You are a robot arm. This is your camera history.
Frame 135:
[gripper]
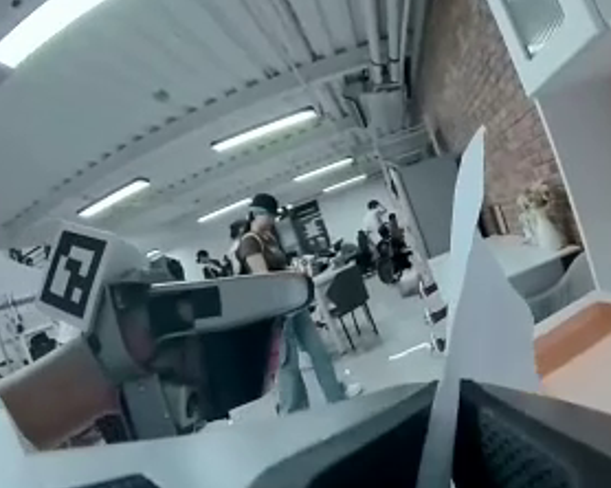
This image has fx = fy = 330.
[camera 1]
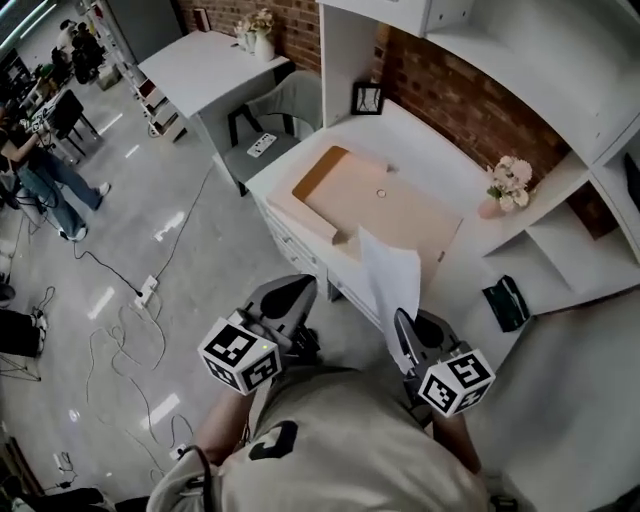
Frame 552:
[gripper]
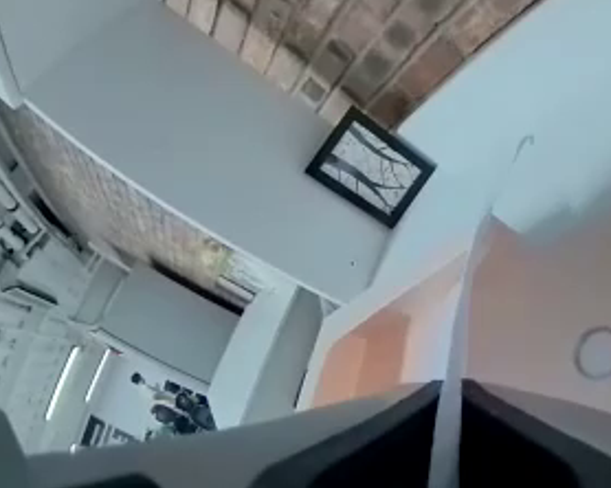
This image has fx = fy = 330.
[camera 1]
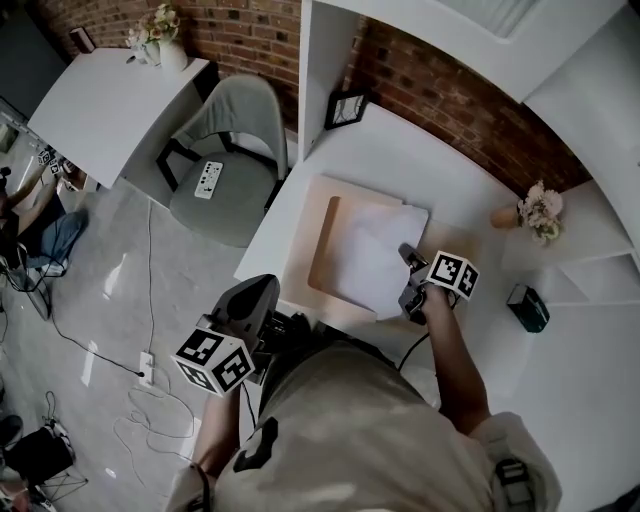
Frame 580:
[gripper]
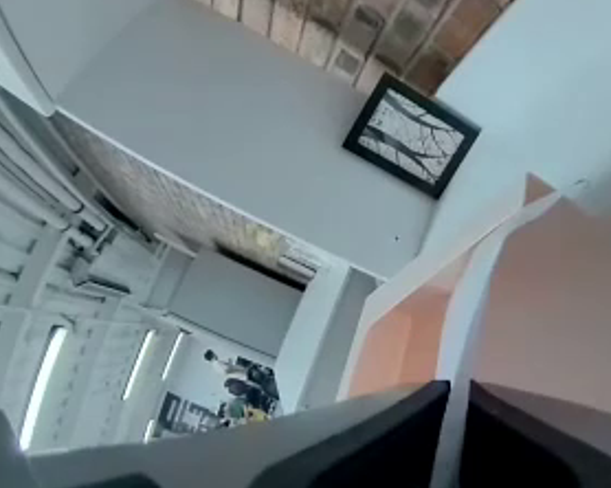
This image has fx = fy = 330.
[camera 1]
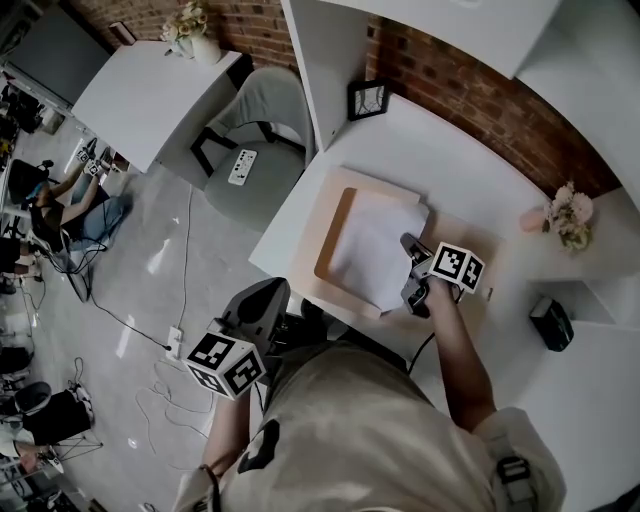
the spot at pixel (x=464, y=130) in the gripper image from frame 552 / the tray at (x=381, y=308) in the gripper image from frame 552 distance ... 0.3 metres
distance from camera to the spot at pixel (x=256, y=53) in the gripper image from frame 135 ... 3.0 metres
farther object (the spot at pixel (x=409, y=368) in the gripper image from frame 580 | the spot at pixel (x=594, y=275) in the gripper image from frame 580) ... The spot at pixel (x=409, y=368) in the gripper image from frame 580
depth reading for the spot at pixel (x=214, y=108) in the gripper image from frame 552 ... 0.5 metres
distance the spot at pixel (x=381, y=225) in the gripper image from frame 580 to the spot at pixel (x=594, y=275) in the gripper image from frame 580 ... 0.3 metres
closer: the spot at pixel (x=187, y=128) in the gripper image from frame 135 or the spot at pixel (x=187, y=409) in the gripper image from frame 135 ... The spot at pixel (x=187, y=409) in the gripper image from frame 135
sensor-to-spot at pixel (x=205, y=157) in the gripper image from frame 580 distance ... 0.4 metres
